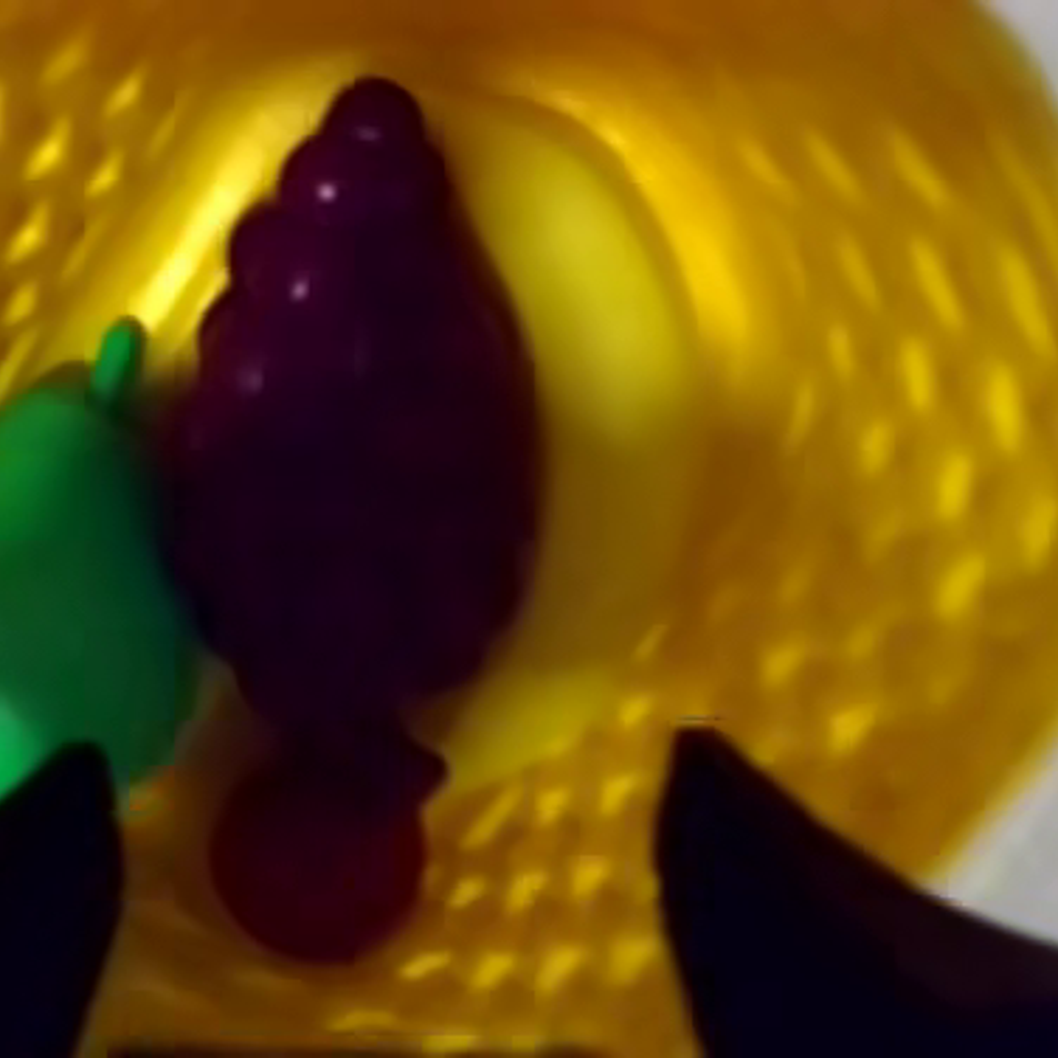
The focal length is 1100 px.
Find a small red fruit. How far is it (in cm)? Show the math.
Pixel: (313, 862)
Edge pixels: (214, 829), (414, 905)
Apparent span = sqrt((414 - 214)**2 + (905 - 829)**2) = 214 px
True span ~ 4.2 cm
Depth = focal length * true span / apparent span = 1100 * 4.2 / 214 = 21.6 cm
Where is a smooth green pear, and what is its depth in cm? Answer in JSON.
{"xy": [18, 606], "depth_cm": 16.6}
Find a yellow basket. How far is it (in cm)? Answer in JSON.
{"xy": [918, 423], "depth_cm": 17.8}
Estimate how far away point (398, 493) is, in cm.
17.5
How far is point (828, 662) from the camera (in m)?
0.185
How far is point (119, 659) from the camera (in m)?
0.173
